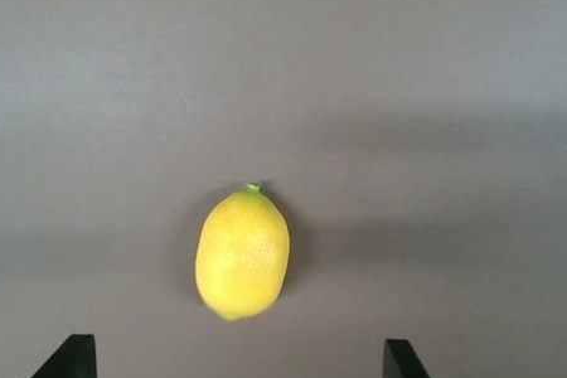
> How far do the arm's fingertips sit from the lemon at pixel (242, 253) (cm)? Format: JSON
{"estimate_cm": 15.1}
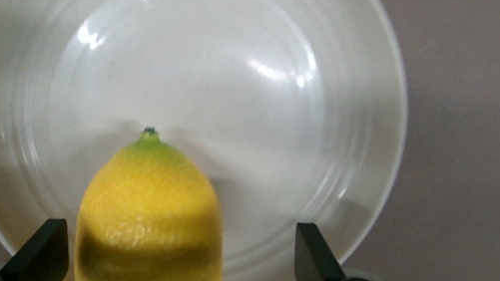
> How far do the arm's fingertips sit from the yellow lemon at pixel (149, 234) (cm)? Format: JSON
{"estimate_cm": 3.0}
